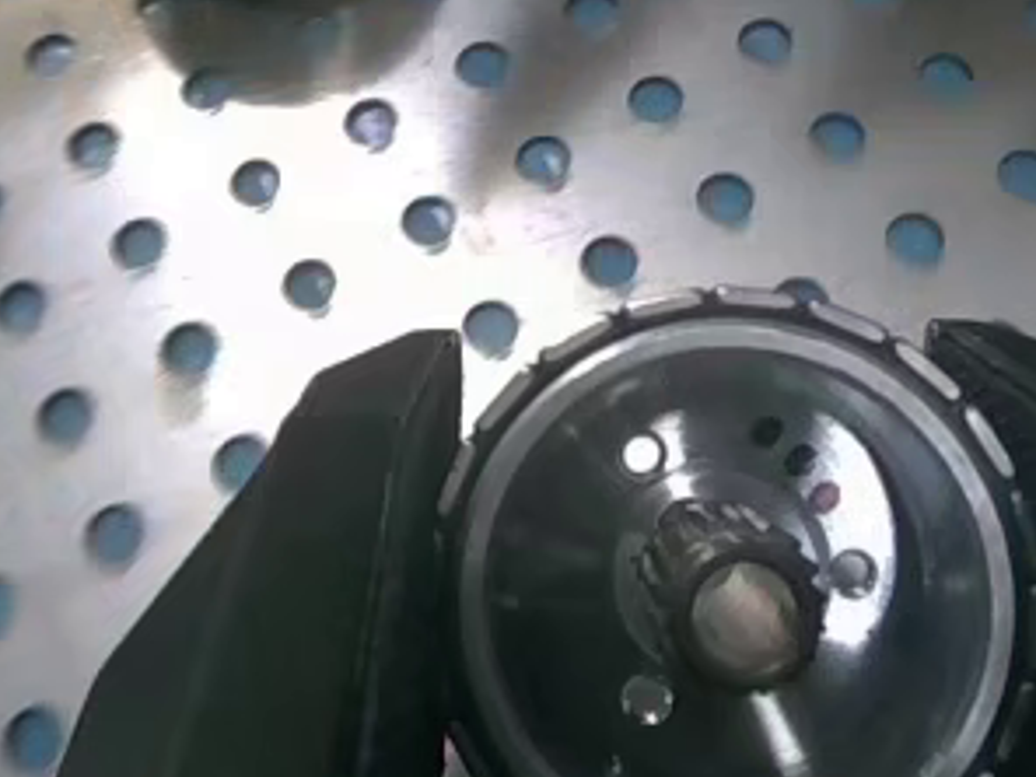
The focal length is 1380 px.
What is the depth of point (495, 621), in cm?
8.9
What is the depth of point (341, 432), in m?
0.088
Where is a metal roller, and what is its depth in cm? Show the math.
Position in the image: (617, 565)
Edge pixels: (456, 608), (1019, 589)
Span in pixels = √((1019 − 456)² + (608 − 589)²) = 563 px
Real span ≈ 3.5 cm
Distance = focal length × real span / span in pixels = 1380 × 3.5 / 563 = 8.6 cm
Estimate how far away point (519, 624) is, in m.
0.089
